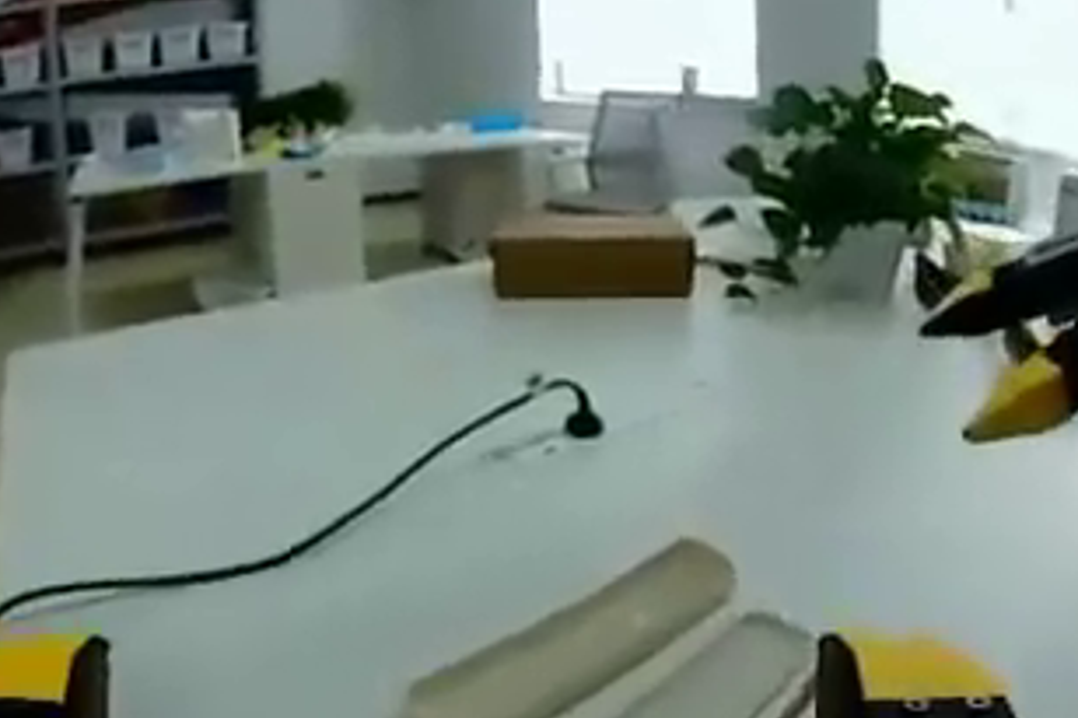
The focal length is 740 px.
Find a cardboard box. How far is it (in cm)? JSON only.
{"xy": [551, 253], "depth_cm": 107.4}
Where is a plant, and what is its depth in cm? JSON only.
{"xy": [845, 159], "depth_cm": 101.0}
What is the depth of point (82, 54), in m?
4.531
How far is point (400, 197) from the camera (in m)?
5.616
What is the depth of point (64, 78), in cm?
450.6
